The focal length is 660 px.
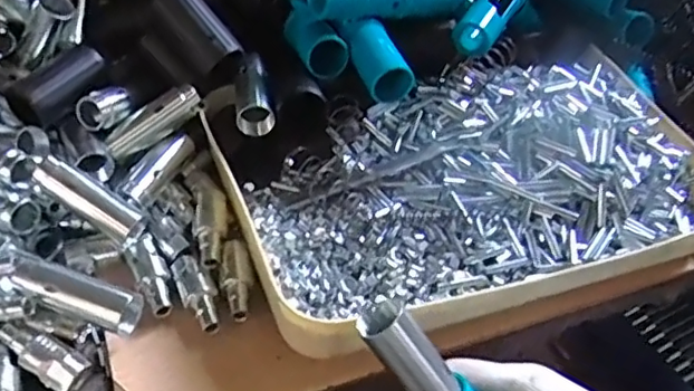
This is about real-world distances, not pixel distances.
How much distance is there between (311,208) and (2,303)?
182 mm

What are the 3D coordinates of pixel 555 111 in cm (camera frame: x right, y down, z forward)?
(14.1, -5.7, 44.6)

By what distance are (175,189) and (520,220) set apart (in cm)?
23.1

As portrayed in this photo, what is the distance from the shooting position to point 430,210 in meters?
0.413

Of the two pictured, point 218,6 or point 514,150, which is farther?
point 218,6

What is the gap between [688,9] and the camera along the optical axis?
542 mm

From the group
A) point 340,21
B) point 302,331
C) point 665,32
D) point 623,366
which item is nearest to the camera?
point 302,331

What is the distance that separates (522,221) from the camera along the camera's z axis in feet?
1.335

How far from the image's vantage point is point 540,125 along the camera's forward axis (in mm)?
441

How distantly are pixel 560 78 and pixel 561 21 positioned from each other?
0.090 meters

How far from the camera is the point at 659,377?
24.49 inches

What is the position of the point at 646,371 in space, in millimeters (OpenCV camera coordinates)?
(284, 167, 624)

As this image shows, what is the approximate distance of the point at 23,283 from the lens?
36.4cm

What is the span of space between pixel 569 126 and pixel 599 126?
20 mm

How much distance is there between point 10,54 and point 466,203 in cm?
34.1

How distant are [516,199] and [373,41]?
0.462 feet

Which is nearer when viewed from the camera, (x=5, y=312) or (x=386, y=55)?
(x=5, y=312)

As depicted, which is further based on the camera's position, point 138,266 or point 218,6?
point 218,6

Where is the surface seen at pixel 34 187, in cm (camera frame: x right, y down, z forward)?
(-19.4, -0.5, 40.7)

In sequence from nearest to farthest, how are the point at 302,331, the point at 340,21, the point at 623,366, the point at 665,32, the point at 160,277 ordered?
the point at 302,331, the point at 160,277, the point at 340,21, the point at 665,32, the point at 623,366

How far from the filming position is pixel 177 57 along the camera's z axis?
1.487 ft

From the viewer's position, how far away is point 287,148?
0.440 metres

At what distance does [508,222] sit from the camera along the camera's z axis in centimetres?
40.4
